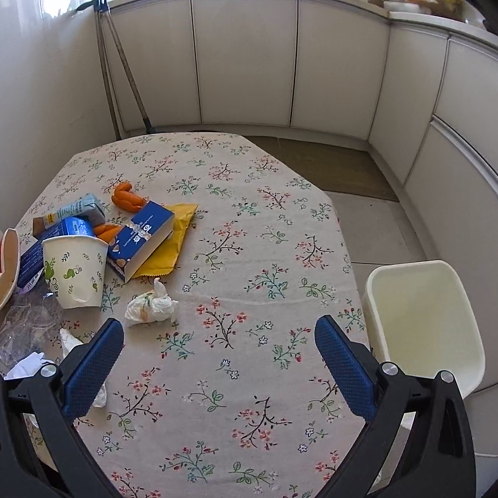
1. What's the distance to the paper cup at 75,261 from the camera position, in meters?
0.229 meters
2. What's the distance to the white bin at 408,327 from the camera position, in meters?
0.354 meters
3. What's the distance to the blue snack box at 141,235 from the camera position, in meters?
0.282 meters
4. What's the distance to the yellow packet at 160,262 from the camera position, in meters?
0.279 meters
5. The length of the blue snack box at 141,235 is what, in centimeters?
10.2 centimeters
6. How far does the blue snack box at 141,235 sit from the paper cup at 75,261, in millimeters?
89 millimeters
